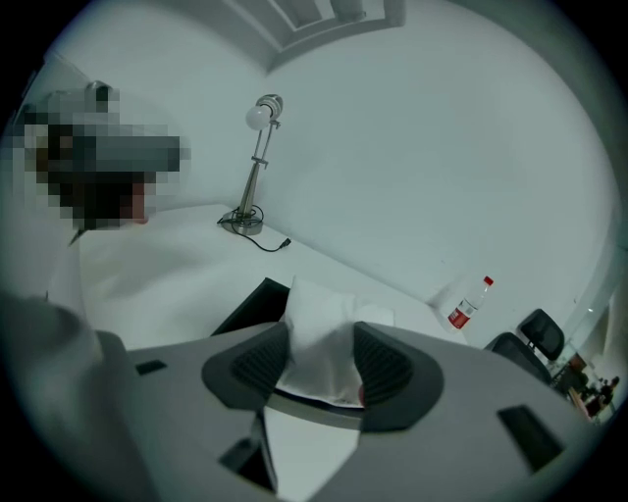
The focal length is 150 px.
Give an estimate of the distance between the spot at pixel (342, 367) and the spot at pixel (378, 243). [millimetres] Measured point to point, the spot at pixel (342, 367) and the spot at pixel (378, 243) are 462 mm apart.
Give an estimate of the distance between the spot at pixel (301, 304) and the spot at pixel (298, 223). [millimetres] Measured point to point, the spot at pixel (301, 304) and the spot at pixel (298, 223) are 497 mm apart.
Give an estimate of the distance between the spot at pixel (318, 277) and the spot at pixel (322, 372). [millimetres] Measured point to point, the spot at pixel (318, 277) and the spot at pixel (322, 372) are 323 mm apart.
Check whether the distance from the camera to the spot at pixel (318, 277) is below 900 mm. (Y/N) Y.
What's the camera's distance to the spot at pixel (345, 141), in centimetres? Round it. The spot at pixel (345, 141) has a depth from the camera of 44 cm.
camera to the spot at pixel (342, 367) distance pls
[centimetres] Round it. Looking through the camera, the spot at pixel (342, 367) is about 10 cm away.
